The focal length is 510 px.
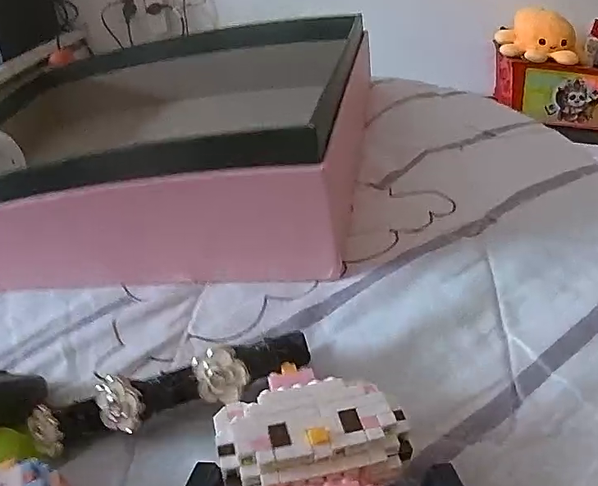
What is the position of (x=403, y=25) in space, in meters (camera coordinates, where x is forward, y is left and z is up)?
(1.184, -0.253, 0.563)

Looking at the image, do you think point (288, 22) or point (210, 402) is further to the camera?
point (288, 22)

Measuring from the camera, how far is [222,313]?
17.6 centimetres

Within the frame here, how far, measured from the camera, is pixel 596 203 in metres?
0.206

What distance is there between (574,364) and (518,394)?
0.075 ft

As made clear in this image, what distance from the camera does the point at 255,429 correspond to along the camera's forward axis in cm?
10.2

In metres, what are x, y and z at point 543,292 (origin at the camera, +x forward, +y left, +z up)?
(0.160, -0.084, -0.014)

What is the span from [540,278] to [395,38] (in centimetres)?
118.4

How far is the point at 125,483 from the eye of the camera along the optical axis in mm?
122

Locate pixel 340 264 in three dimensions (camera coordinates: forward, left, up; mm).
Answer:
(180, -15, -8)

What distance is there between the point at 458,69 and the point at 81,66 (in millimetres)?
1063

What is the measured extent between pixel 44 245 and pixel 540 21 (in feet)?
3.577

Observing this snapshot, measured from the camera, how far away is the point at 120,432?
0.137 m

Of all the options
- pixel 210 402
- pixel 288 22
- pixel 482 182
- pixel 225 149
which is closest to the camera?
pixel 210 402

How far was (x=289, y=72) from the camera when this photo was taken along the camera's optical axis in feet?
1.210

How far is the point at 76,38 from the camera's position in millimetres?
1257

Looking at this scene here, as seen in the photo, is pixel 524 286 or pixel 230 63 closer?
pixel 524 286

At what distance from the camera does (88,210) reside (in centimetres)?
18.2

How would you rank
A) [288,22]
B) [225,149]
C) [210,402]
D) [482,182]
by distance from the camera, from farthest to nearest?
1. [288,22]
2. [482,182]
3. [225,149]
4. [210,402]

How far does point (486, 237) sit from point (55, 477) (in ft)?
0.558

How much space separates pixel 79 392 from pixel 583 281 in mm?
181

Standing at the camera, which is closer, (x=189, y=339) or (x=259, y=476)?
(x=259, y=476)

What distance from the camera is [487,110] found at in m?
0.304
